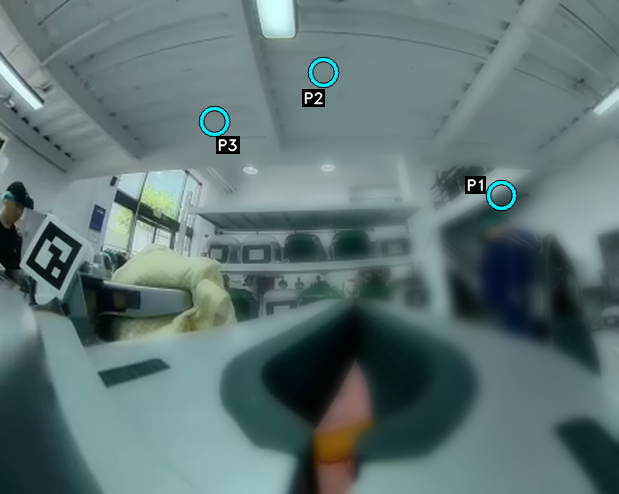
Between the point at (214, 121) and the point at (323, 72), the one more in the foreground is the point at (323, 72).
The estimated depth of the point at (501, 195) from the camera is eleven feet.
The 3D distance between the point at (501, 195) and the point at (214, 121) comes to eighteen feet.
